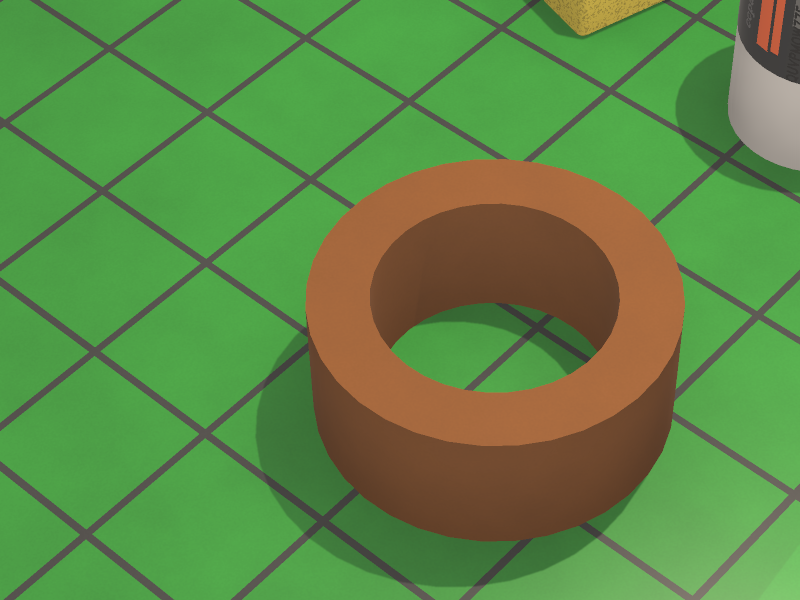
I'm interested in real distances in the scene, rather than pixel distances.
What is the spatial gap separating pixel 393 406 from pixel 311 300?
48mm

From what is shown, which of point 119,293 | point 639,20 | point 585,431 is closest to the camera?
point 585,431

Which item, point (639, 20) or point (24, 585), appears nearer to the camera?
point (24, 585)

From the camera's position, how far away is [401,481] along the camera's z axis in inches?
26.43

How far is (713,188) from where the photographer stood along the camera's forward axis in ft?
2.544

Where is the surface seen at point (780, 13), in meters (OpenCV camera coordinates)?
(0.124, -0.094, 0.734)

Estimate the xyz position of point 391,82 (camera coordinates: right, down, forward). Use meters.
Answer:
(-0.003, -0.079, 0.813)

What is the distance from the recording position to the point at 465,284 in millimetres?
735

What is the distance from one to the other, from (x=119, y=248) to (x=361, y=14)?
141 mm

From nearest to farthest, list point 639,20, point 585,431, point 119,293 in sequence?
point 585,431, point 119,293, point 639,20

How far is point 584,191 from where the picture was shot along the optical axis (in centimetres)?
71.0

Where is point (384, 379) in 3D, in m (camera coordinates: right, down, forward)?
(-0.005, 0.023, 0.662)

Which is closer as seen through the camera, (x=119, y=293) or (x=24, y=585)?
(x=24, y=585)

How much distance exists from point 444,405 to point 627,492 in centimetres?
7.2

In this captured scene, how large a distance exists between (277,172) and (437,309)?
0.282 ft

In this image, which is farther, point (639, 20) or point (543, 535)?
point (639, 20)

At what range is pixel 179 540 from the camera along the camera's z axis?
68.4 cm

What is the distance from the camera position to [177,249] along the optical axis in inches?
30.02

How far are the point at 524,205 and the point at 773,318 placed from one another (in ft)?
0.313

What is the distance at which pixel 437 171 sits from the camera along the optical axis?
28.23 inches

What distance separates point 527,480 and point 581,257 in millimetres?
85

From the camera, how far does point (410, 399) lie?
657mm

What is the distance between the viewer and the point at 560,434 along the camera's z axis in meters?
0.647
